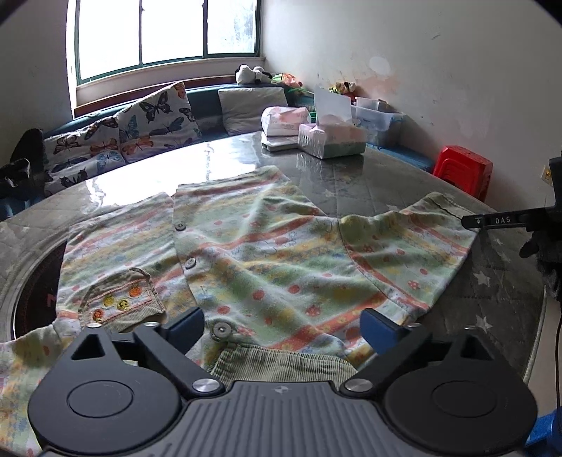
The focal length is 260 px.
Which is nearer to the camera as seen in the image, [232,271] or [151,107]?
[232,271]

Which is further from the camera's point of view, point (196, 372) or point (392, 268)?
point (392, 268)

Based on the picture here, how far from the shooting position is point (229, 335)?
170 mm

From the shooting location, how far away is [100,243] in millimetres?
266

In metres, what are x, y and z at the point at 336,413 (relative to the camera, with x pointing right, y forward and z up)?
(0.012, 0.049, -0.037)

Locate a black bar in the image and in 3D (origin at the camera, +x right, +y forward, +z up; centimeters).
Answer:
(498, 221), at (25.1, 22.5, 3.0)

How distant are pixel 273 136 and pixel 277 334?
0.540 m

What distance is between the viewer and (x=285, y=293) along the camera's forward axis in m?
0.211

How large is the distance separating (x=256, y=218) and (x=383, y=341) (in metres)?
0.213

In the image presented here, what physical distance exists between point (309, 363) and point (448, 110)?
72.01 inches

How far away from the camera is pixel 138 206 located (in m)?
0.328

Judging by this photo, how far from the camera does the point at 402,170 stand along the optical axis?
46.5 centimetres

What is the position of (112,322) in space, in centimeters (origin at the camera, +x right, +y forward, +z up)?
(-14.5, 18.1, -6.4)

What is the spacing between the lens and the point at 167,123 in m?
1.558

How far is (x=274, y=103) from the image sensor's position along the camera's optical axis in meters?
1.951

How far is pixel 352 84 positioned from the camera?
69.06 inches

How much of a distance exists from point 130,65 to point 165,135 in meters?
1.277
